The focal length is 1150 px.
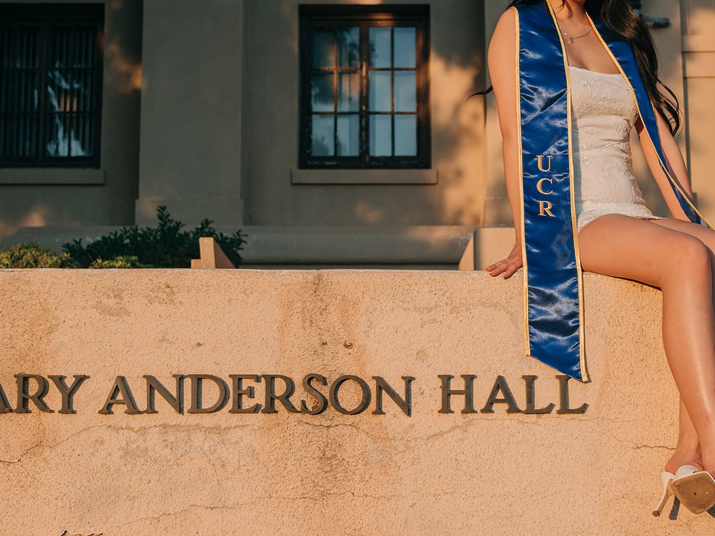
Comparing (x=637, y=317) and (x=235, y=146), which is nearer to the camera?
(x=637, y=317)

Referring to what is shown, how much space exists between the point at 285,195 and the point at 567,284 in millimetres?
8287

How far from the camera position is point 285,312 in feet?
12.6

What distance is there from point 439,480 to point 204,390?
83 cm

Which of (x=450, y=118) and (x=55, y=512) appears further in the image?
(x=450, y=118)

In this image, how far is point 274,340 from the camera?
12.6 feet

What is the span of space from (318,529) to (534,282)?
1.07 m

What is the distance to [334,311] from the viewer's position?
384cm

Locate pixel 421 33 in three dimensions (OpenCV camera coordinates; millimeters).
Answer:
(680, -2514, 12332)

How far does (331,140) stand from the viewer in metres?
12.2

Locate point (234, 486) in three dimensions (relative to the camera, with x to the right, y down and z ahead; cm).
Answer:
(-41, 72, 381)

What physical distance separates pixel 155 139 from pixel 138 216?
793mm

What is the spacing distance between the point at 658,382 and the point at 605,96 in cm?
104

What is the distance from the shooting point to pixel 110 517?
3.80 metres

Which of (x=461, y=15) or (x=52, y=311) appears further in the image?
(x=461, y=15)

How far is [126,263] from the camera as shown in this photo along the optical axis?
7.65m

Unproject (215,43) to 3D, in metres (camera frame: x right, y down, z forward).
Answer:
(-1.42, -2.24, 11.43)

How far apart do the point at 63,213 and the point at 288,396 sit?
8469 mm

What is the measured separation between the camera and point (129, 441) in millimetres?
3830

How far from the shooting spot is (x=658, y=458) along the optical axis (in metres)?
3.80

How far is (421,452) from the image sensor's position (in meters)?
3.82
